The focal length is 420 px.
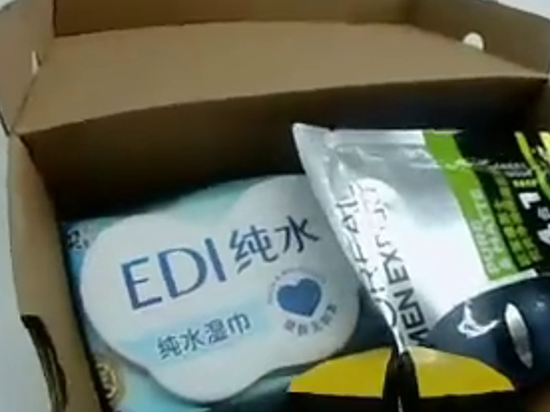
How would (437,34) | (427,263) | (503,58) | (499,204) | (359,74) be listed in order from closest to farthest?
(427,263) < (499,204) < (359,74) < (503,58) < (437,34)

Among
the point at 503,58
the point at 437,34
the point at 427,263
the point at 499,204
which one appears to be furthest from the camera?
the point at 437,34

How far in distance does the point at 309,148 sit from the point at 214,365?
0.081 meters

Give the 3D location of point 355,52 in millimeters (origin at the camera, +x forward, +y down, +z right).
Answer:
(221, -85, 42)

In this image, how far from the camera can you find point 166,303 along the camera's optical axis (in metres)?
0.141

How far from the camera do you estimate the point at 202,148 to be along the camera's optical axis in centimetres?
16.8

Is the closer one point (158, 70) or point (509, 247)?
point (509, 247)

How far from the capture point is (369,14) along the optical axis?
1.035ft

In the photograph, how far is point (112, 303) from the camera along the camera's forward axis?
0.139 meters

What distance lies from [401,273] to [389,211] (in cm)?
2.3

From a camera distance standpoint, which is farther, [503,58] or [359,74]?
[503,58]

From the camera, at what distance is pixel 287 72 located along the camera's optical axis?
0.600ft

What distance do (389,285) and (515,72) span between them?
170 millimetres

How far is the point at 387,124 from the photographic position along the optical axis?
0.199 meters

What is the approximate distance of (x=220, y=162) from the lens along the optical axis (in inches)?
7.00

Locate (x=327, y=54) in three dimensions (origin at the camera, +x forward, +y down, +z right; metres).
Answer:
(0.216, -0.081, 0.026)

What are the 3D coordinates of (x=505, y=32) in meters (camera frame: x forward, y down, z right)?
(0.250, -0.124, 0.159)

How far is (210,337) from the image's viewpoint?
13.8 centimetres

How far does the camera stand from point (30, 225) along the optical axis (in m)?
0.121

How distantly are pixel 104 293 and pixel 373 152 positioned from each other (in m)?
0.112

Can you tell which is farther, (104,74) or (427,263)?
(104,74)

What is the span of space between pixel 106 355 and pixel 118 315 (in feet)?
0.051

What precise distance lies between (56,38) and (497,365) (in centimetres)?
29.5
